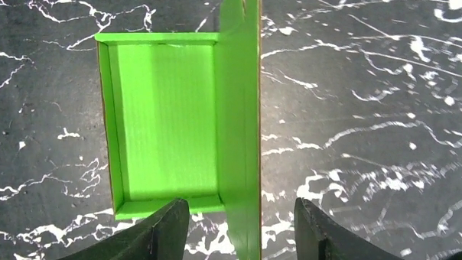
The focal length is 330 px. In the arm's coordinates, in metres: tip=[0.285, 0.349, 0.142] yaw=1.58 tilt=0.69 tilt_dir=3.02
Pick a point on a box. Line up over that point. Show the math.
Box: at (180, 83)
Where the gripper would land: (233, 182)
Offset right in the picture ≈ -0.034 m
Offset up in the picture ≈ 0.057 m
Picture right, in the arm's axes = (cos(yaw), sin(yaw)) = (cos(1.58), sin(1.58)) = (-0.009, 1.000)
Picture up, in the arm's axes = (-sin(yaw), cos(yaw)) = (-1.000, -0.009)
Move = offset right × picture right + offset up × picture up = -0.034 × (-0.009, 1.000) + 0.057 × (-1.000, -0.009) = (-0.057, -0.035) m
New position = tip + move = (0.285, 0.349) + (-0.057, -0.035) = (0.228, 0.314) m
Distance to move = √((-0.057)² + (-0.035)²) = 0.067 m
Lined up to begin with (within 0.02 m)? 0.067 ≥ 0.02, so no
